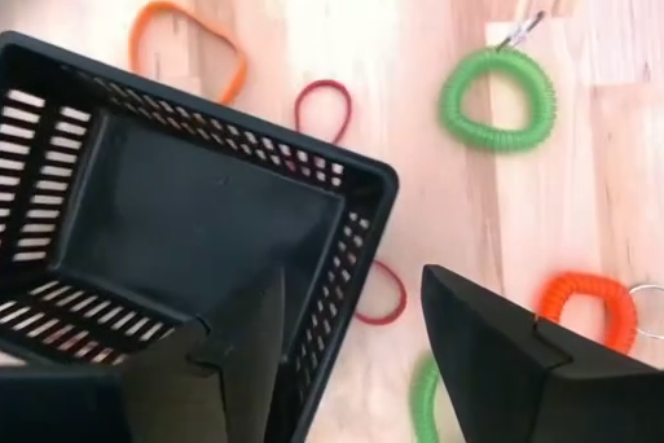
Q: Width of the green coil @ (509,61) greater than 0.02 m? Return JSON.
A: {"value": true}
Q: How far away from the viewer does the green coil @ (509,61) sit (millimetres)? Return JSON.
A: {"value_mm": 194}
